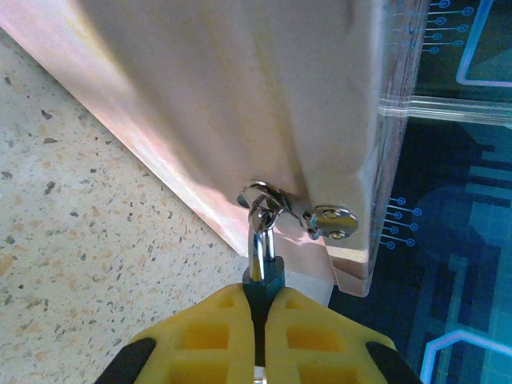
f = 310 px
1. Which is closer to the gripper's jaws: the pink tin at (240,96), or the padlock at (265,279)?
padlock
